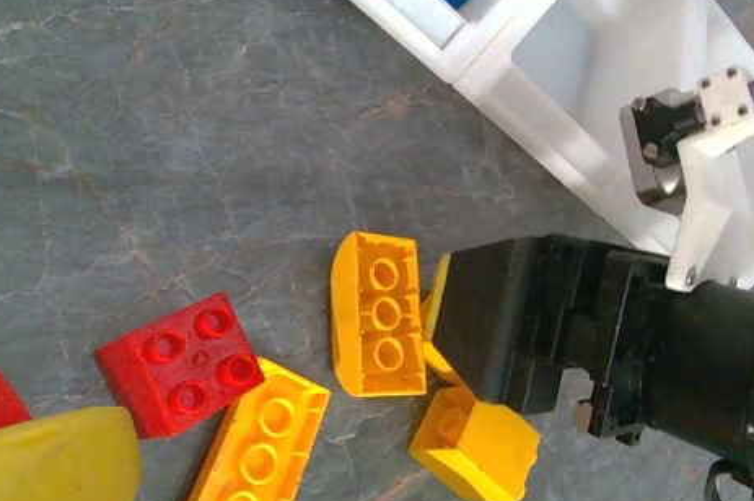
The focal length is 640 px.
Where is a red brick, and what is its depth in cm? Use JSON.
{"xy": [186, 361], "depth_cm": 18.6}
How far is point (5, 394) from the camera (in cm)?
15.1
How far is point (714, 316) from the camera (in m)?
0.21
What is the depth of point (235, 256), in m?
0.24
